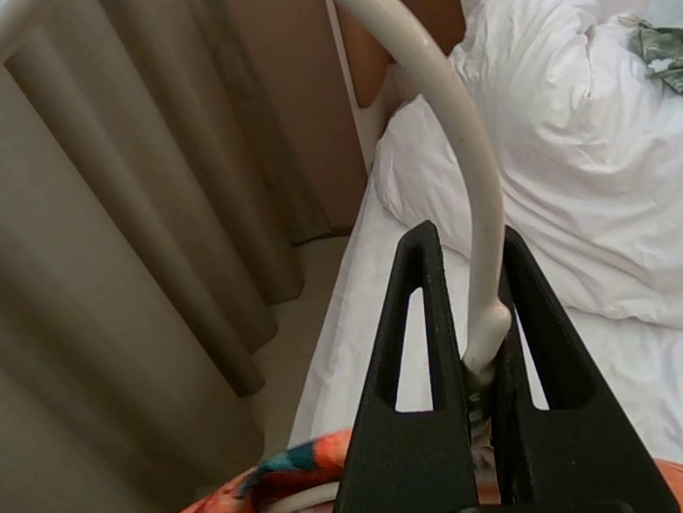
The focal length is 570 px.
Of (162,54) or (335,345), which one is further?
(162,54)

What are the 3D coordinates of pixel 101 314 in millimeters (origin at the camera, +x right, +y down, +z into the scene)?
(-565, 140, 1431)

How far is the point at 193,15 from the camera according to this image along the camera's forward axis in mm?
1799

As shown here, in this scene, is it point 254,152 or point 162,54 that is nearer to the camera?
point 162,54

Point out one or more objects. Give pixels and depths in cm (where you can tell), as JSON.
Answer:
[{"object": "bunched duvet", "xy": [635, 186], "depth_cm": 85.0}, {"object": "hanger", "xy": [461, 108]}]

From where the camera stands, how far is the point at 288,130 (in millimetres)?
2082

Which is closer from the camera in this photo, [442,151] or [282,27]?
[442,151]

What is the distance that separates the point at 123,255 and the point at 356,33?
79.5cm

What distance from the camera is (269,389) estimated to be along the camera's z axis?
1967 mm

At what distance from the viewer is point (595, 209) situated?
89.9 cm

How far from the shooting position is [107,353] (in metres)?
1.461

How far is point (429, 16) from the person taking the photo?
4.904ft

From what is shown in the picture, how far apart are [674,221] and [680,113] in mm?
165

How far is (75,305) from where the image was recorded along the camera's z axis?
1.381 metres

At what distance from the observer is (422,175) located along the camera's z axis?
116.7 cm

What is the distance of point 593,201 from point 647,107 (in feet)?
0.542

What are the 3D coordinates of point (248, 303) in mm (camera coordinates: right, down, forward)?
(-303, 159, 1966)

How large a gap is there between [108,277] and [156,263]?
0.680ft
